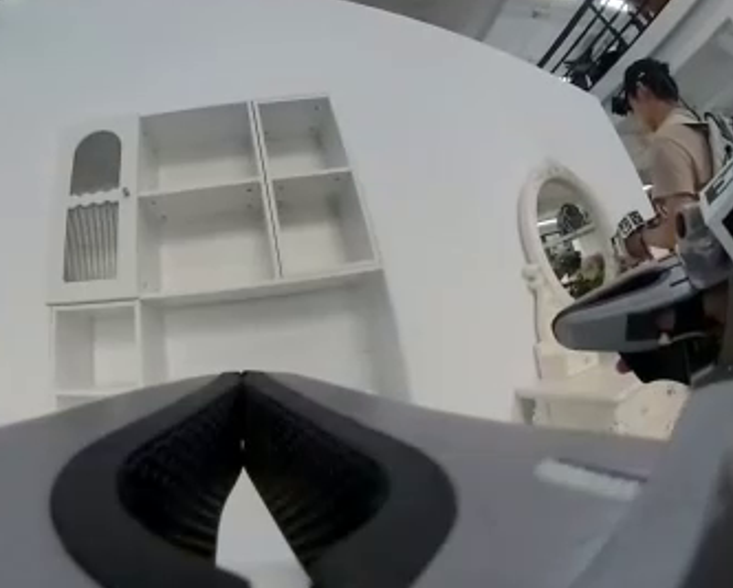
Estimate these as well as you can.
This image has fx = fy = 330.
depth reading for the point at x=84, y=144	73.3 centimetres
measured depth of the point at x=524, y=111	162.7 centimetres
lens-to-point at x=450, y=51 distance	157.7 centimetres
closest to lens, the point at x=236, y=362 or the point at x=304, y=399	The point at x=304, y=399
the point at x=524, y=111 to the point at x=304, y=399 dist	200.3 centimetres
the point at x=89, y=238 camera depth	71.4 centimetres
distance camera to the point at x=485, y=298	134.2 centimetres
